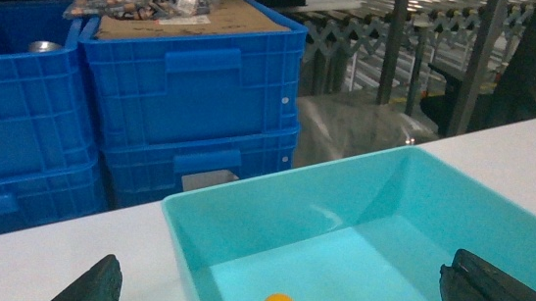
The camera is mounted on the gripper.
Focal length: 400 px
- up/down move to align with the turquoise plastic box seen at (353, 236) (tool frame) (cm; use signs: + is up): -24.8
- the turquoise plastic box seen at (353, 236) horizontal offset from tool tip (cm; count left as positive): -11.6
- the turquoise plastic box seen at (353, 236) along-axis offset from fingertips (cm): 30.2
